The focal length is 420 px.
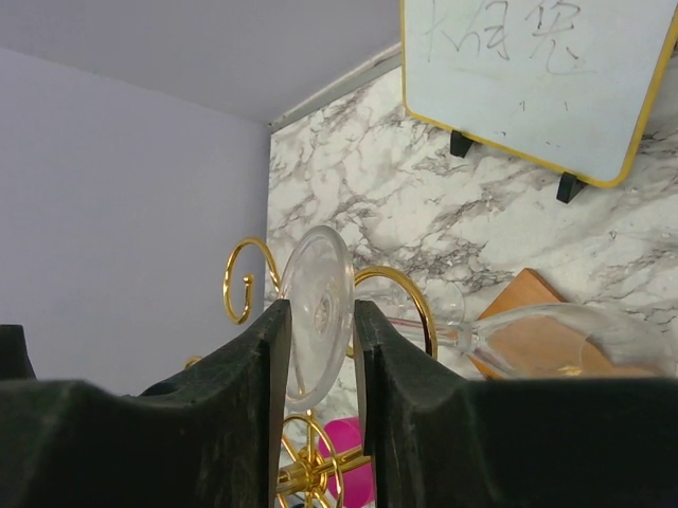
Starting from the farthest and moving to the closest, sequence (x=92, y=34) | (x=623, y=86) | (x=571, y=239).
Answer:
(x=92, y=34) → (x=571, y=239) → (x=623, y=86)

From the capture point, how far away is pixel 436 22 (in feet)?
1.507

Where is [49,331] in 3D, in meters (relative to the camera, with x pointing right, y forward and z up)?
(-0.471, 0.665, -0.122)

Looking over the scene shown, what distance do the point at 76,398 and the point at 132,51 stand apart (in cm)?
78.9

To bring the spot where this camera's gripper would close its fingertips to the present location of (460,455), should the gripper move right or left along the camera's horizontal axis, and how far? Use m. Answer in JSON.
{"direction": "right", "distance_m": 0.017}

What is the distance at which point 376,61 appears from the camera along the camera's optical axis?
26.54 inches

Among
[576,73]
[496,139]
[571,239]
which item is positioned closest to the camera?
[576,73]

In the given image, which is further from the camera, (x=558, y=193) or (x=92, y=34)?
(x=92, y=34)

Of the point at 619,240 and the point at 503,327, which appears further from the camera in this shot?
the point at 503,327

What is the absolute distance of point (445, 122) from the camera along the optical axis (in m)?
0.513

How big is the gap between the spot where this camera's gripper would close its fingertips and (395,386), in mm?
78

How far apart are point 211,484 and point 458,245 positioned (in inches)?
19.38

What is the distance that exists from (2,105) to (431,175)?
669 mm

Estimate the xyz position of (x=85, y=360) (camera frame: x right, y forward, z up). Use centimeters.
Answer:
(-43.0, 69.5, -17.6)

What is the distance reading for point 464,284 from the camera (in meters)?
0.510

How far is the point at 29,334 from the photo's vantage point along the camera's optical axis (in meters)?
0.649

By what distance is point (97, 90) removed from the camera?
73.5 cm

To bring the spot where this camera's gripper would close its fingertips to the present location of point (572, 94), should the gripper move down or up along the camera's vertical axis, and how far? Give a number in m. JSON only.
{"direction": "up", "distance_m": 0.162}

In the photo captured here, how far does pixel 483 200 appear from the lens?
0.499m

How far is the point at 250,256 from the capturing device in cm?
89.9

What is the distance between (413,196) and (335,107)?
0.863 ft

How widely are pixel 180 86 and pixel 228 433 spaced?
2.795 ft

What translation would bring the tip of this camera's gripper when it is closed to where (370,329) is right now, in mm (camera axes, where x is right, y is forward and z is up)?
(14, -39, -1)

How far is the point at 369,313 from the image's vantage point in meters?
0.125

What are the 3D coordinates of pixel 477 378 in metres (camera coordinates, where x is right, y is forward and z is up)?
(0.159, 0.484, -0.143)

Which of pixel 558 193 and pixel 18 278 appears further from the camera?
pixel 18 278

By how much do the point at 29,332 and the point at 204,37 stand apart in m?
0.537
